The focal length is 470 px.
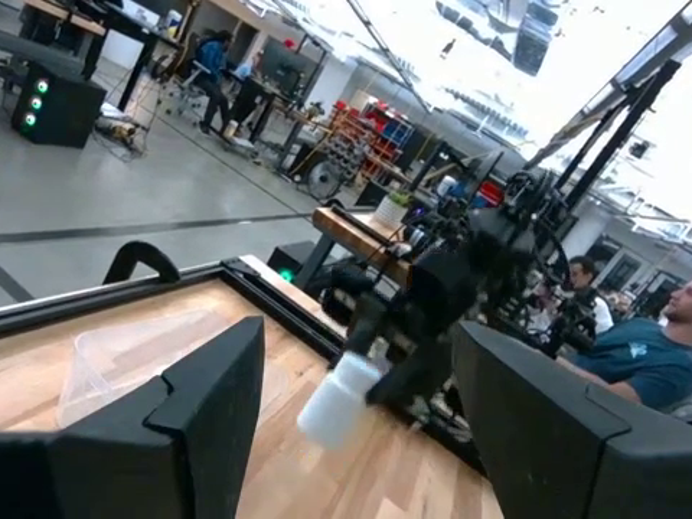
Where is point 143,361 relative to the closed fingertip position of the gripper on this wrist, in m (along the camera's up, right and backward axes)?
(-0.101, -0.246, -0.432)

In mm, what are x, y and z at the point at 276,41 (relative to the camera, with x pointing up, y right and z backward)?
(2504, -807, -5319)

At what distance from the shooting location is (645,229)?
469.9cm

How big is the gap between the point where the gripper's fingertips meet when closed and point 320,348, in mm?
711

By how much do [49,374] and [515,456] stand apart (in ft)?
1.639

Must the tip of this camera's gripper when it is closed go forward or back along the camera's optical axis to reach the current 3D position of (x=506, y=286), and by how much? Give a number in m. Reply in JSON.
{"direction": "forward", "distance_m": 0.371}

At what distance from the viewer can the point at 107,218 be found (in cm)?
285.5

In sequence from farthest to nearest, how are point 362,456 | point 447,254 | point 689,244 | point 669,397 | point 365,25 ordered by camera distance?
1. point 365,25
2. point 689,244
3. point 669,397
4. point 362,456
5. point 447,254

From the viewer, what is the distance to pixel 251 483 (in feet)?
1.555

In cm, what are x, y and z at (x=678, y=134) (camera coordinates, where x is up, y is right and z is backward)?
(114.9, 305.5, -442.5)

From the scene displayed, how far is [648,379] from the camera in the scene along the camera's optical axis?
5.294 feet

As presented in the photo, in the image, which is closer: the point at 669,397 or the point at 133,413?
the point at 133,413

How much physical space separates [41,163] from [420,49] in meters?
3.963

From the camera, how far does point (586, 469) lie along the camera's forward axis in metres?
0.062

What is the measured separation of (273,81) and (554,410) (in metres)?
5.771

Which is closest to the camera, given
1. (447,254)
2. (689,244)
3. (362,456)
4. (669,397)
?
(447,254)

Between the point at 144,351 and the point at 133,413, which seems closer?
the point at 133,413

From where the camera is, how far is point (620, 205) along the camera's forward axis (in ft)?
15.616

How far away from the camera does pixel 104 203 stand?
3.006m

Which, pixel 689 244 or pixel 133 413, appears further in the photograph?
pixel 689 244

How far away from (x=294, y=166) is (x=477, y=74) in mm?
2212

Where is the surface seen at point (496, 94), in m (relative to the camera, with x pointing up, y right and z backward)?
(1.751, 1.590, -5.031)

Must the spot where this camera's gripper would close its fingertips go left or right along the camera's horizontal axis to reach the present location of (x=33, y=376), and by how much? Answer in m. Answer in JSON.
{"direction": "left", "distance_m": 0.308}

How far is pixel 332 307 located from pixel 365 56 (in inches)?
211.64

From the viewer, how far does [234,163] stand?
5.333 metres

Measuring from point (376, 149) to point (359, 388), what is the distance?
4714mm

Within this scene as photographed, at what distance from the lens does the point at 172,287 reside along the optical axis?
0.706 meters
